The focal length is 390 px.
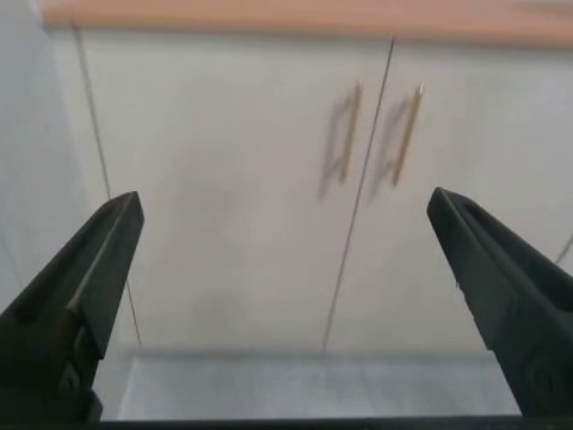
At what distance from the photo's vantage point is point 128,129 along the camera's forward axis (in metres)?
0.546

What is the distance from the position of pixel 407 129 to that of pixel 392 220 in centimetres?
17.1

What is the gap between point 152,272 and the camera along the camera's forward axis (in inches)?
27.64

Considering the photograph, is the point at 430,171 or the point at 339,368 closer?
the point at 430,171

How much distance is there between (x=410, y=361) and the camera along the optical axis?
3.300 feet

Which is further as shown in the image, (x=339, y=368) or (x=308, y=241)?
(x=339, y=368)

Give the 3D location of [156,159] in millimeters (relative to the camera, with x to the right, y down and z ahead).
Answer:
(-197, -84, 577)

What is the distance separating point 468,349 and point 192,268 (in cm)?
69.4

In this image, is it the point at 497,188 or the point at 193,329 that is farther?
the point at 193,329

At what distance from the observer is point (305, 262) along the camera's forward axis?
0.732m

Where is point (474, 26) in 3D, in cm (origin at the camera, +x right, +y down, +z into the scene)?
(23.8, -23.9, 51.5)

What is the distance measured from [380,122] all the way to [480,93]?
5.76 inches

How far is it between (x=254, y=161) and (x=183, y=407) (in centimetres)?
58.0

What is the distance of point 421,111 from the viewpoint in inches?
23.07

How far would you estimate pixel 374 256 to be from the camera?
744mm

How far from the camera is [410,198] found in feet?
2.218

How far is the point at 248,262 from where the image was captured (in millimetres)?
715
